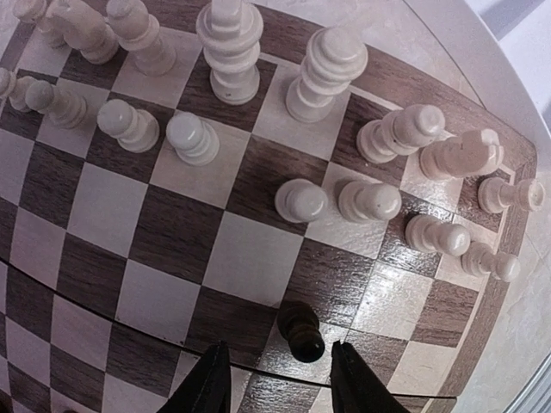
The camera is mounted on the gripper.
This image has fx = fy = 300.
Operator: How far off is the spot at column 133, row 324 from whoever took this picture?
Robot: 11 centimetres
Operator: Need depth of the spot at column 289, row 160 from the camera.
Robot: 11 centimetres
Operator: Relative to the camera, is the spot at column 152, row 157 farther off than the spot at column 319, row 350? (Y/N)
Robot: Y
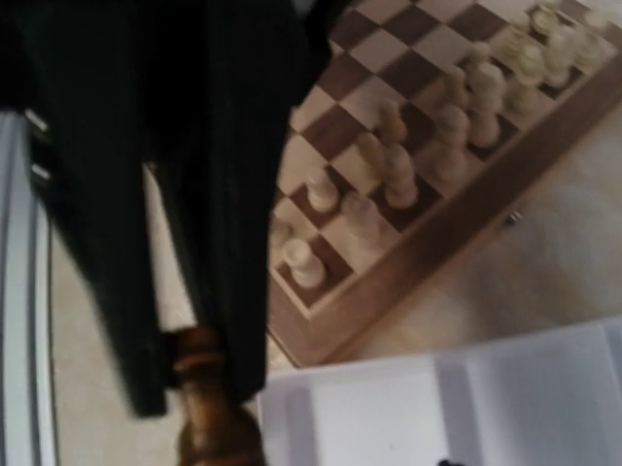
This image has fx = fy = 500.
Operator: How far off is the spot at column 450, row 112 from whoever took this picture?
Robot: 22 centimetres
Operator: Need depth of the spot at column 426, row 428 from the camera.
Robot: 23 centimetres
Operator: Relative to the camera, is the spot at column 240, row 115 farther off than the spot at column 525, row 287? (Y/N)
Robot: N
